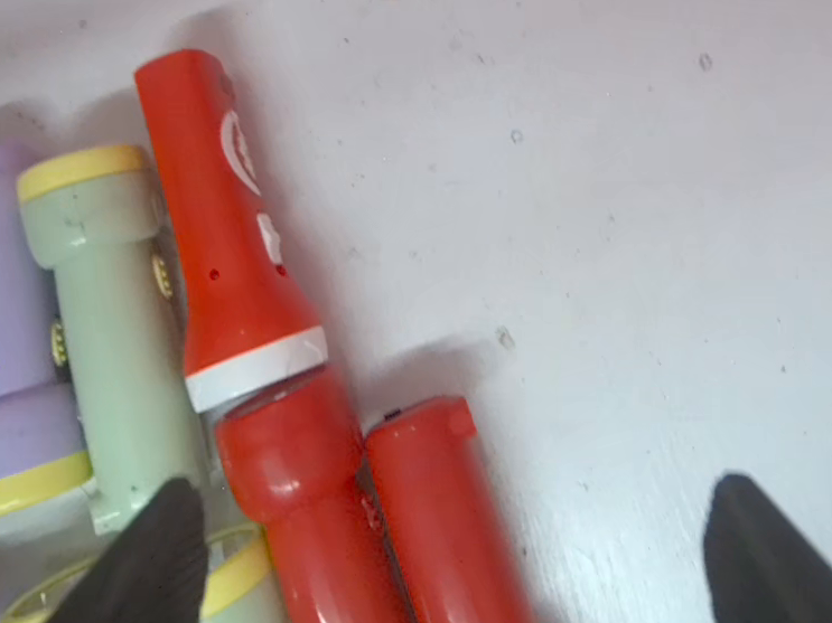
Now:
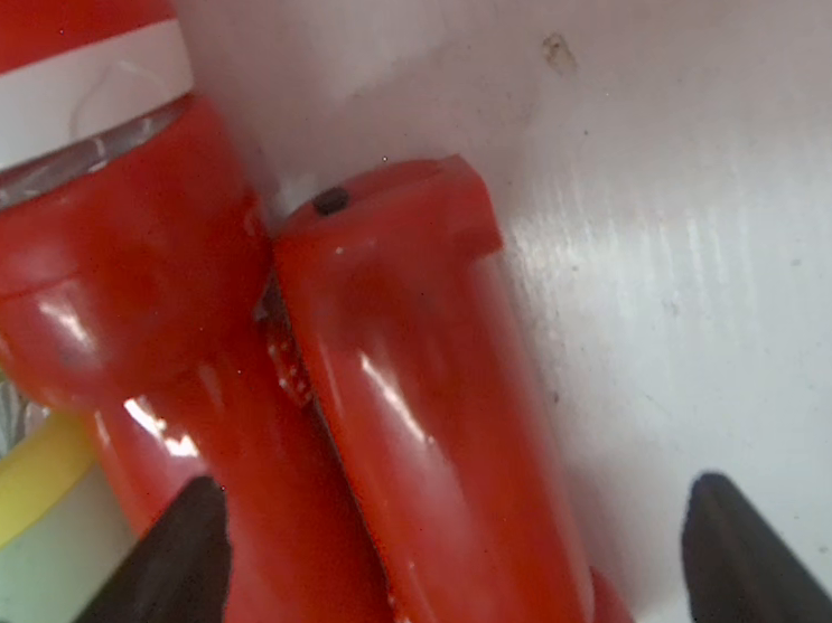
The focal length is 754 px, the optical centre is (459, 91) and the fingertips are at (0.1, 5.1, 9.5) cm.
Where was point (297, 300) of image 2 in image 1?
[375, 467]
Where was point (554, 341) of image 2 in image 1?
[520, 512]
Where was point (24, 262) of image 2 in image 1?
[253, 436]
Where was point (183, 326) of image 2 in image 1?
[320, 476]
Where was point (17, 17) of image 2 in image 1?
[263, 324]
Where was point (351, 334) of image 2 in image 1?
[402, 483]
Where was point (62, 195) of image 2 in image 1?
[272, 404]
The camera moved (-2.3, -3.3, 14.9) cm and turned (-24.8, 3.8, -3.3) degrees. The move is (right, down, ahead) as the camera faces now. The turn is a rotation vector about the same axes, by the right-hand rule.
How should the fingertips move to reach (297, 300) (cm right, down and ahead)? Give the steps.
Same point in image 1: (375, 467)
Lens distortion: small, but non-square pixels can throw off triangulation
Depth ≈ 12.2 cm
Right of the camera ≈ -2.6 cm
Down from the camera ≈ 3.2 cm
From the fingertips = (right, down, depth) - fingertips = (-2.6, 3.2, 12.2) - (0.1, 5.1, 9.5) = (-2.7, -1.9, 2.7) cm
Is that point where the fingertips would close? no
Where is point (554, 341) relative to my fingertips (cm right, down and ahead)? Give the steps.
Same point in image 1: (520, 512)
Lens distortion: small, but non-square pixels can throw off triangulation
Depth ≈ 15.5 cm
Right of the camera ≈ 2.0 cm
Down from the camera ≈ 4.8 cm
From the fingertips = (right, down, depth) - fingertips = (2.0, 4.8, 15.5) - (0.1, 5.1, 9.5) = (1.9, -0.3, 6.0) cm
Is that point where the fingertips would close? no
